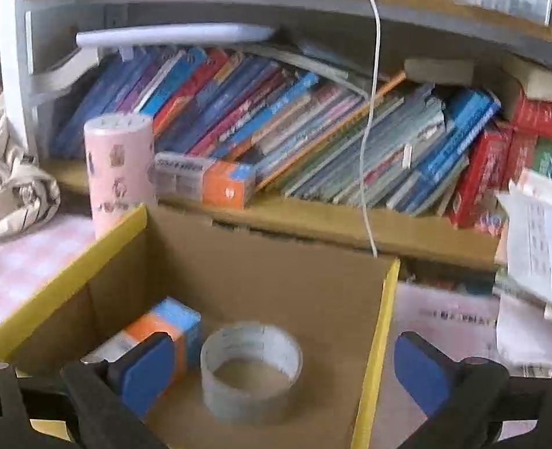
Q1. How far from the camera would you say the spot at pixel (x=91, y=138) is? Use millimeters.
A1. 448 millimeters

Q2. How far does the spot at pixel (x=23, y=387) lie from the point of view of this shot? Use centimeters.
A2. 7.3 centimeters

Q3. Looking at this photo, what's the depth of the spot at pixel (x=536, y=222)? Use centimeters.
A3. 39.8 centimeters

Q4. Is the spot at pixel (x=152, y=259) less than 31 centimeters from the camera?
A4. nope

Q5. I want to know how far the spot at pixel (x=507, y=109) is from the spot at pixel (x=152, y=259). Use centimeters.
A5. 48.2 centimeters

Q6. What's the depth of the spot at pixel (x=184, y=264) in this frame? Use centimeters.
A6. 41.0 centimeters

